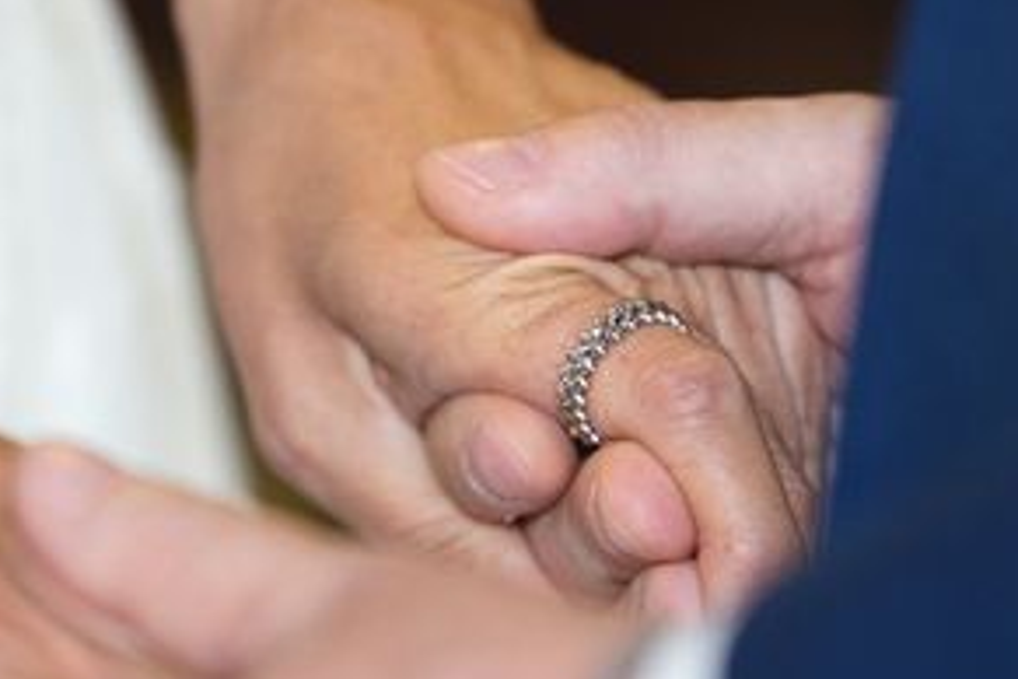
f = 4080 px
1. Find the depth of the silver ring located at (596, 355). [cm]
65.0 centimeters
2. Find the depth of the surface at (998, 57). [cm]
50.8 centimeters
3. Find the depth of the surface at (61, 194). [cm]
78.1 centimeters
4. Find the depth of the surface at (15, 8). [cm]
77.4 centimeters
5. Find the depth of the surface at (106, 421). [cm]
79.0 centimeters
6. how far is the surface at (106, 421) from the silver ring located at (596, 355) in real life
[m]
0.169 meters
